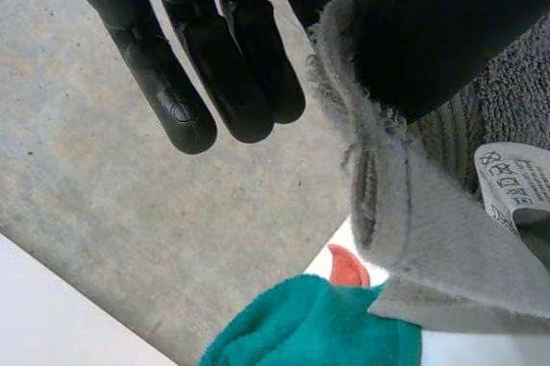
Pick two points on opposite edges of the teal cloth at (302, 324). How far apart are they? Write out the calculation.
Physical span ≈ 15.4 cm
Edge pixels: (230, 324), (411, 324)
Span in pixels = 411 - 230 = 181 px
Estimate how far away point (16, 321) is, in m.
0.48
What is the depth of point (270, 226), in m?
0.64
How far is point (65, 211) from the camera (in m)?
0.60
